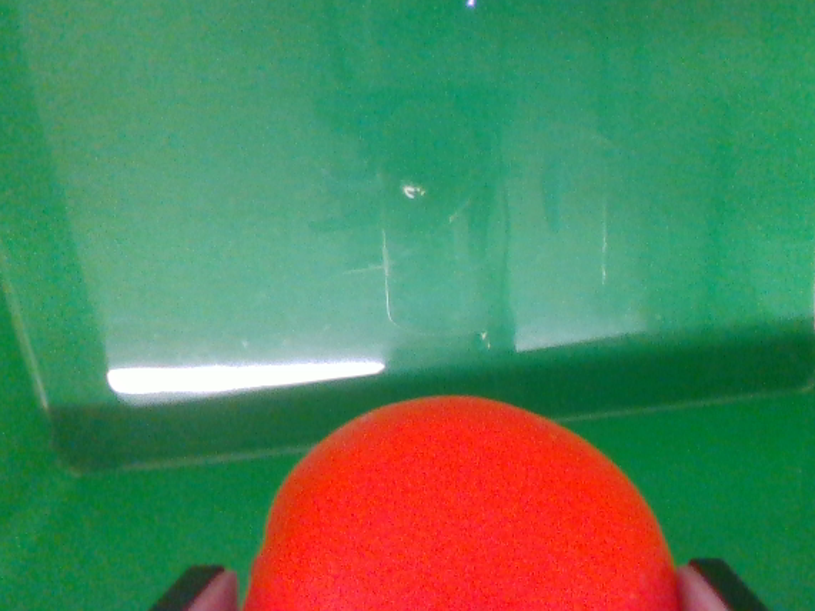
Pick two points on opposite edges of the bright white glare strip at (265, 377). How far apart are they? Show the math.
True span ≈ 11.2 cm
Endpoints: (107, 382), (373, 374)
Apparent span = √((373 − 107)² + (382 − 374)²) = 266 px
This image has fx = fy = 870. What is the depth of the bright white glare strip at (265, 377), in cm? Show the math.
Depth = focal length × true span / apparent span = 870 × 11.2 / 266 = 36.6 cm
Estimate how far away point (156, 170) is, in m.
0.347
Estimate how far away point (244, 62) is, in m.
0.336
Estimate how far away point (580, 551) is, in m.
0.120
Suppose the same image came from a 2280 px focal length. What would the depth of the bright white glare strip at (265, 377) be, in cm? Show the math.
Depth = focal length × true span / apparent span = 2280 × 11.2 / 266 = 96.0 cm
